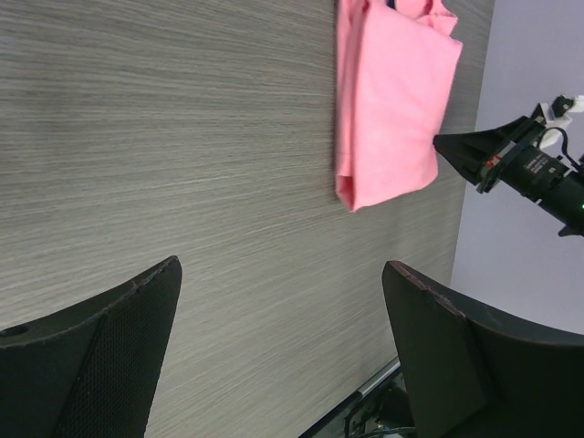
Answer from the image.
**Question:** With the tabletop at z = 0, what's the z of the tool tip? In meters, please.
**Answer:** 0.140 m

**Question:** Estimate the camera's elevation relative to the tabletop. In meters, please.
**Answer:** 0.240 m

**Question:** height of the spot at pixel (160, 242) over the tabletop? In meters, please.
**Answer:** 0.000 m

